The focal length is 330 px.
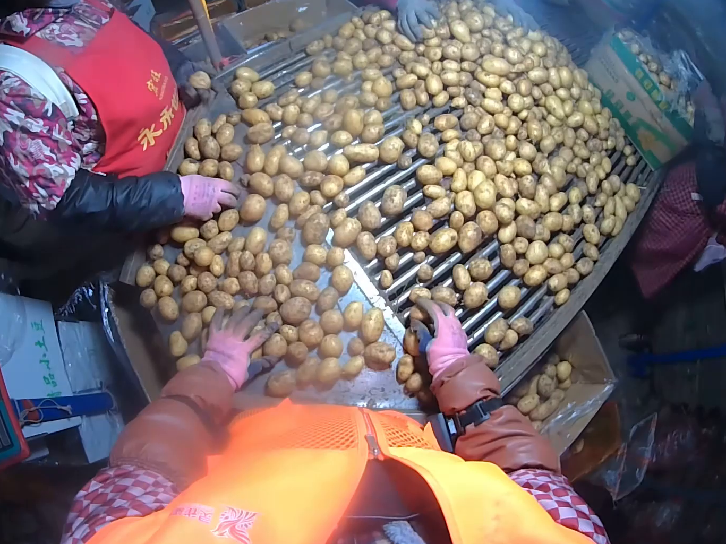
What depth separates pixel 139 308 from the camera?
2.394ft

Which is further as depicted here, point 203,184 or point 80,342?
point 80,342

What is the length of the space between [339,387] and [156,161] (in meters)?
0.597

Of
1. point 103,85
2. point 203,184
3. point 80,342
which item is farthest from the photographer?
point 80,342

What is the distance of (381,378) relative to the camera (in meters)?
0.606

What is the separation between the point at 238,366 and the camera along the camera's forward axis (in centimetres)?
52.4

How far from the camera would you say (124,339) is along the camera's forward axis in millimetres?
620

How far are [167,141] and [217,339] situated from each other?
0.426 m

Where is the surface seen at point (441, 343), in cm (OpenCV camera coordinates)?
(13.2, 12.0, 52.6)

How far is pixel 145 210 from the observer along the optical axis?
0.471m

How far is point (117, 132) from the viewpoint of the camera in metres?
0.413

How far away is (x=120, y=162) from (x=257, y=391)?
52.5cm

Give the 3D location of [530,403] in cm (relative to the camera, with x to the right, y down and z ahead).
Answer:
(42.5, 33.2, 69.5)

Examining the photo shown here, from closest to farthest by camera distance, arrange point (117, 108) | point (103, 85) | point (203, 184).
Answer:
point (103, 85) < point (117, 108) < point (203, 184)

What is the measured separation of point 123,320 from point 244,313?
0.391 meters

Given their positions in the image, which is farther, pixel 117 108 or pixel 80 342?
pixel 80 342

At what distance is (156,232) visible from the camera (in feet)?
1.921

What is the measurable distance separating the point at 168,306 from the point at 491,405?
0.604 metres

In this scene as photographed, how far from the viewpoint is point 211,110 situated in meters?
0.698

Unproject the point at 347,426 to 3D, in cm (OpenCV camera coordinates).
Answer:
(-1.4, 16.1, 31.3)

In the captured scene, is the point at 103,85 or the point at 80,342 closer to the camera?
the point at 103,85

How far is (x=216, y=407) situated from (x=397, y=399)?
0.338m

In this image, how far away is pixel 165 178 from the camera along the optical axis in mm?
489
